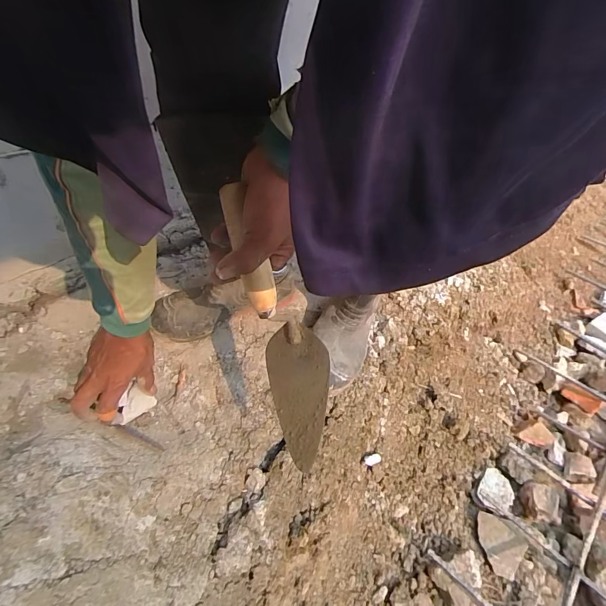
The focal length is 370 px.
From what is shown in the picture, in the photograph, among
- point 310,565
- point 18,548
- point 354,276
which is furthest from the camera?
point 310,565

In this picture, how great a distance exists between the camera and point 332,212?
185mm

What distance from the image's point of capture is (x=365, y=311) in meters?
0.626

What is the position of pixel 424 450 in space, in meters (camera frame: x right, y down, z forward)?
(0.246, 0.298, 0.750)

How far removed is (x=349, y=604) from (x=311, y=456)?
397 millimetres

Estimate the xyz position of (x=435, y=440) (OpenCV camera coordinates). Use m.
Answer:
(0.271, 0.281, 0.761)

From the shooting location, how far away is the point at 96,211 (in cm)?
38.9

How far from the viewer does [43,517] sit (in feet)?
1.487

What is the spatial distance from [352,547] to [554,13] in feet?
2.460

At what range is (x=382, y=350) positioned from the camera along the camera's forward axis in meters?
0.721

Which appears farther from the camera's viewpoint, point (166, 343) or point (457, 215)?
point (166, 343)

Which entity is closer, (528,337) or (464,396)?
(464,396)

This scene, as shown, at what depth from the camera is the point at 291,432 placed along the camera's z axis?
1.380ft

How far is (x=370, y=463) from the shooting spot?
0.692 metres

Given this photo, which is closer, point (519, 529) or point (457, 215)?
point (457, 215)

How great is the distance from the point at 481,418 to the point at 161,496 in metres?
0.679

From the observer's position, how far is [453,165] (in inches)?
6.09

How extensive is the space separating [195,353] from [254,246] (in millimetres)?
381

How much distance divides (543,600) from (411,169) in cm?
85.9

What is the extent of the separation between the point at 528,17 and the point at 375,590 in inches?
30.55

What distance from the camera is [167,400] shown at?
2.024ft

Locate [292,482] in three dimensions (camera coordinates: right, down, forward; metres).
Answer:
(-0.016, 0.276, 0.572)

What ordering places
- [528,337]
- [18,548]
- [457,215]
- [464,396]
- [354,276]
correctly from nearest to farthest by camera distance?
1. [457,215]
2. [354,276]
3. [18,548]
4. [464,396]
5. [528,337]
